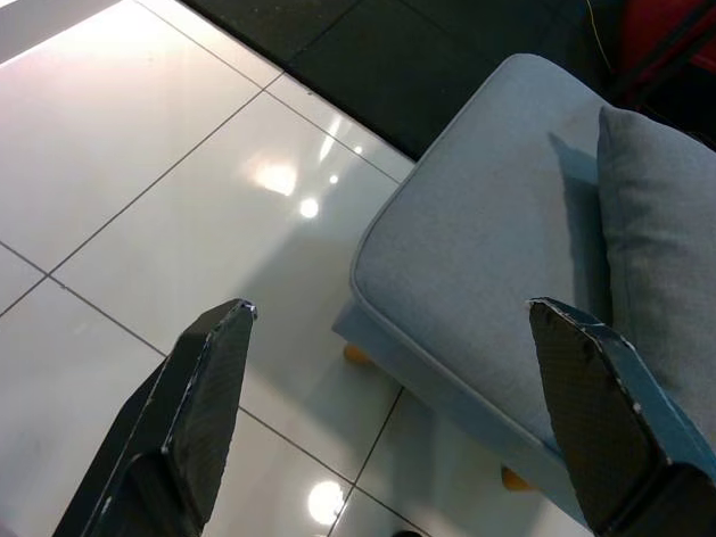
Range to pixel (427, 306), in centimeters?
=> 48.3 cm.
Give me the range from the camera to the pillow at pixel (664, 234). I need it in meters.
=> 0.469 m.
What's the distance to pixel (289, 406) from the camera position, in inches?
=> 29.9 in.
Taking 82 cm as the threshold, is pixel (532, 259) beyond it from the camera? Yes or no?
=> No.
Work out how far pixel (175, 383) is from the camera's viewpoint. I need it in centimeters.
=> 7.6 cm.
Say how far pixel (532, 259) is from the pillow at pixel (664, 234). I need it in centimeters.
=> 12.9 cm.
